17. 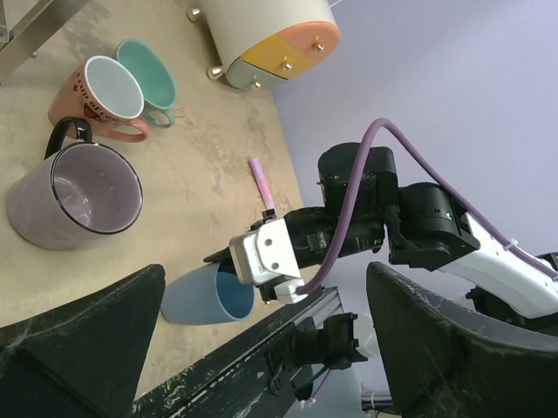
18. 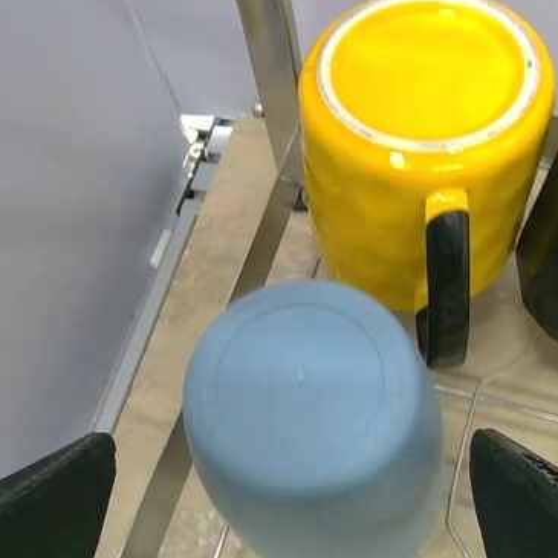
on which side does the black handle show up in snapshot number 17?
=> Left.
